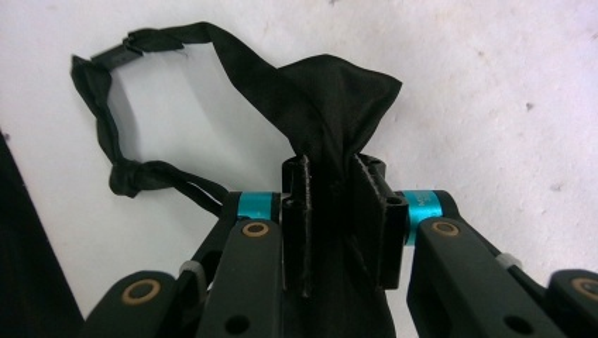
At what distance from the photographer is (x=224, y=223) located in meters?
0.08

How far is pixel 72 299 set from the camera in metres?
0.13

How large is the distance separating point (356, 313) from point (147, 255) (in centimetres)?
8.8

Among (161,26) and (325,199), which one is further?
(161,26)

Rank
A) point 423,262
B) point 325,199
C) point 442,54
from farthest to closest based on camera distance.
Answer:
point 442,54 → point 325,199 → point 423,262

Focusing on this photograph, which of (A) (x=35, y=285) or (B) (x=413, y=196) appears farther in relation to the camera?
(A) (x=35, y=285)

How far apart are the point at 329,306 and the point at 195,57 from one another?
10.8 cm

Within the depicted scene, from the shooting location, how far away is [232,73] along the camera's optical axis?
0.362ft

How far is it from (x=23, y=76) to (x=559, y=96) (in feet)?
0.72

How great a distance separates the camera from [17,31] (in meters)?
0.13

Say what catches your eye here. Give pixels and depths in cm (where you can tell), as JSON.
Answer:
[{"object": "white worktop", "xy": [494, 85], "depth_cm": 11.7}, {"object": "black bow tie", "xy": [339, 106]}]

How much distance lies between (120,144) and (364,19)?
0.371 feet

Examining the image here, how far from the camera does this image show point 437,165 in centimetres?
11.7

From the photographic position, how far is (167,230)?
12.6 cm

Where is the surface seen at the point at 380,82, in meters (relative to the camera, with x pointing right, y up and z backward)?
(0.027, 0.028, -0.100)

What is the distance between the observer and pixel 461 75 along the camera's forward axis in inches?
4.64

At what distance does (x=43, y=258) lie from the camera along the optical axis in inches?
5.15

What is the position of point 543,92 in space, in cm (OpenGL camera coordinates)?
(9.3, 2.9, -11.5)
